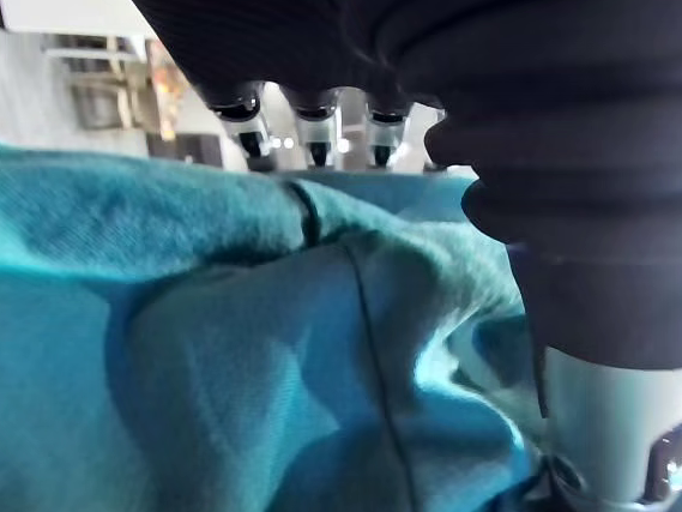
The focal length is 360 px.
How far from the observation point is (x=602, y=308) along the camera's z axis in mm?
68

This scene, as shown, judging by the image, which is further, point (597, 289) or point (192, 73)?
point (192, 73)

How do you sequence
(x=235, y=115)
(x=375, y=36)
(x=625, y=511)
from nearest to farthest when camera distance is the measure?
(x=375, y=36) < (x=625, y=511) < (x=235, y=115)

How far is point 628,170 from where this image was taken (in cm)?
5.2

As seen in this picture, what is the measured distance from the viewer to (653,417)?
0.249 feet

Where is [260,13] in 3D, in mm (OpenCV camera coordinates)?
(-17, -50, 77)

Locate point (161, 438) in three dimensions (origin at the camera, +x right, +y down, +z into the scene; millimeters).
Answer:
(-44, 45, 91)

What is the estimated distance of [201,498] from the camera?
86 millimetres

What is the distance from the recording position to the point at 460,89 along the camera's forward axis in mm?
61

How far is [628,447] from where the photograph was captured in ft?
0.265

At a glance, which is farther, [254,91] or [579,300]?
[254,91]

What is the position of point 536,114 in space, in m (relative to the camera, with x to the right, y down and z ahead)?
(0.030, -0.022, 0.055)

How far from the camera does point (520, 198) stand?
0.065 metres

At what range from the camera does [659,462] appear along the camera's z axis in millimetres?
81

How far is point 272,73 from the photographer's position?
9.7cm

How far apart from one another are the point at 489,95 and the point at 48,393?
0.387ft

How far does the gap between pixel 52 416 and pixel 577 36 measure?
129 millimetres

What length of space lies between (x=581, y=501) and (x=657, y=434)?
3.2 centimetres

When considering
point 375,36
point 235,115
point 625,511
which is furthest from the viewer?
point 235,115

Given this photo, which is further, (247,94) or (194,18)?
(247,94)

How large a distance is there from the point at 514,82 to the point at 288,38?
53 mm
